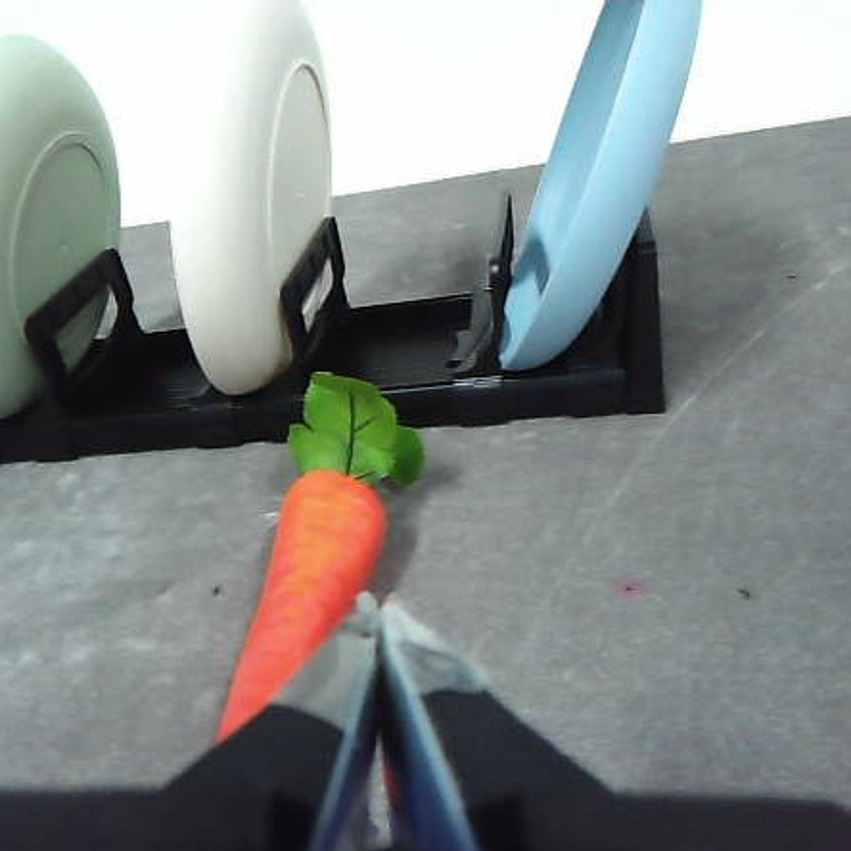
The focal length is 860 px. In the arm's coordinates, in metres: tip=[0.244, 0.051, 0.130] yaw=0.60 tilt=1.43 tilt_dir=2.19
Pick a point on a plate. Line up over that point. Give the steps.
Plate: pixel (14, 186)
Going straight down, the gripper lands: below the picture
Error right in the picture ≈ -0.165 m
Error up in the picture ≈ 0.304 m
Picture right, in the arm's axes = (cos(yaw), sin(yaw)) = (cos(0.60), sin(0.60)) = (0.825, 0.565)
Picture up, in the arm's axes = (-sin(yaw), cos(yaw)) = (-0.565, 0.825)
Move = error right * picture right + error up * picture up = -0.165 * (0.825, 0.565) + 0.304 * (-0.565, 0.825) = (-0.308, 0.158) m
Goal = tip + move = (0.244, 0.051) + (-0.308, 0.158) = (-0.064, 0.209) m
Length of the move = sqrt((-0.308)^2 + 0.158^2) = 0.346 m
Lined up already (within 0.02 m)? 0.346 >= 0.02, so no
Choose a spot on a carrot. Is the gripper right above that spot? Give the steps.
Carrot: pixel (347, 445)
Going straight down, the gripper lands: below the picture
Error right in the picture ≈ -0.025 m
Error up in the picture ≈ 0.196 m
Picture right, in the arm's axes = (cos(yaw), sin(yaw)) = (cos(0.60), sin(0.60)) = (0.825, 0.565)
Picture up, in the arm's axes = (-sin(yaw), cos(yaw)) = (-0.565, 0.825)
Move = error right * picture right + error up * picture up = -0.025 * (0.825, 0.565) + 0.196 * (-0.565, 0.825) = (-0.131, 0.148) m
Goal = tip + move = (0.244, 0.051) + (-0.131, 0.148) = (0.113, 0.199) m
Length of the move = sqrt((-0.131)^2 + 0.148^2) = 0.198 m
Lined up (within 0.02 m)? 0.198 >= 0.02, so no
